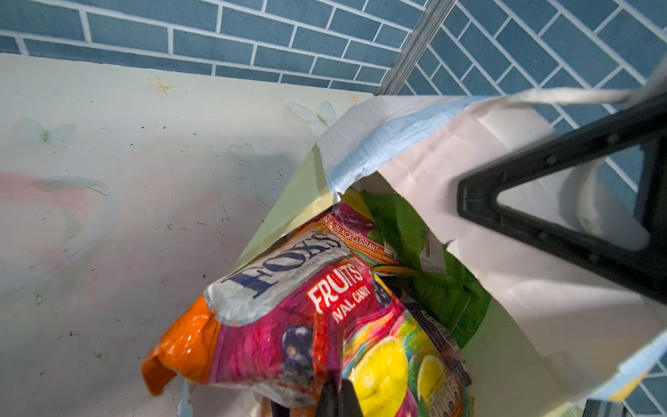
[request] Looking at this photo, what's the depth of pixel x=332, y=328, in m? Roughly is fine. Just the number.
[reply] 0.10
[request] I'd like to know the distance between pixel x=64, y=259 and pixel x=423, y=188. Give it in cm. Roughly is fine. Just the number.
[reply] 30
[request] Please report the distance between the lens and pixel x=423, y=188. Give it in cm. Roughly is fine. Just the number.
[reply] 12
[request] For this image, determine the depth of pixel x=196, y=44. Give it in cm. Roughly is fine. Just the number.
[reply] 43
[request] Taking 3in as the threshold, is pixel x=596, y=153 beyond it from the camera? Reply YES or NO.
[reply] YES
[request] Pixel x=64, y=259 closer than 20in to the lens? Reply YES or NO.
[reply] YES
